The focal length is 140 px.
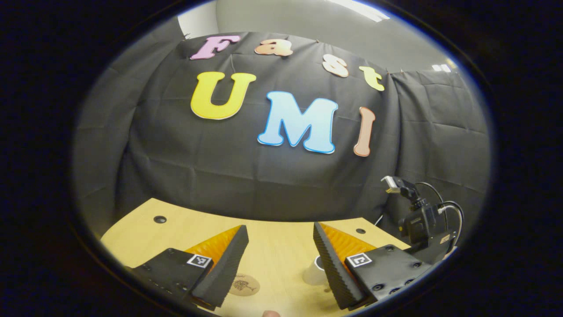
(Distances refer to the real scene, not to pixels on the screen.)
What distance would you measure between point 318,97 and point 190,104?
760 millimetres

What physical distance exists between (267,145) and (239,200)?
361 mm

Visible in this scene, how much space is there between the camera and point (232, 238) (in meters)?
0.11

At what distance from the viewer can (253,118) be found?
0.69 metres

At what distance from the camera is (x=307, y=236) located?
21.78 inches

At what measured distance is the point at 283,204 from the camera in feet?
2.38

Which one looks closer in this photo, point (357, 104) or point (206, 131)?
point (206, 131)

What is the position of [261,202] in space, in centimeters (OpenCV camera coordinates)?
(-10.5, 23.5, 70.8)

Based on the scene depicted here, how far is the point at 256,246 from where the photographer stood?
0.43 metres

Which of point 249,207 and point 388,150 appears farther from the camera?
point 388,150

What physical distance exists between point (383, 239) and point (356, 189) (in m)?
0.41

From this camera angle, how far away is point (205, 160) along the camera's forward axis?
64.9 centimetres

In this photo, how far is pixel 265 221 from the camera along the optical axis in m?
0.64

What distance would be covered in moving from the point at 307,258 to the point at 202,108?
3.051 feet

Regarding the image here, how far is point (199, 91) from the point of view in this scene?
61.5 centimetres

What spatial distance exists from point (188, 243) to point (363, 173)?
1009 mm

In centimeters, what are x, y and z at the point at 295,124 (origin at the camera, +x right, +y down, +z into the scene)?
(7.9, -23.6, 72.5)

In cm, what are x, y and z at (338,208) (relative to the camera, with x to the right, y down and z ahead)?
(35.8, 31.7, 78.8)

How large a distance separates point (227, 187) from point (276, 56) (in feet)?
3.27

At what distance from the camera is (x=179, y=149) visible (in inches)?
24.05

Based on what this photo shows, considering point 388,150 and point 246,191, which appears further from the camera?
point 388,150
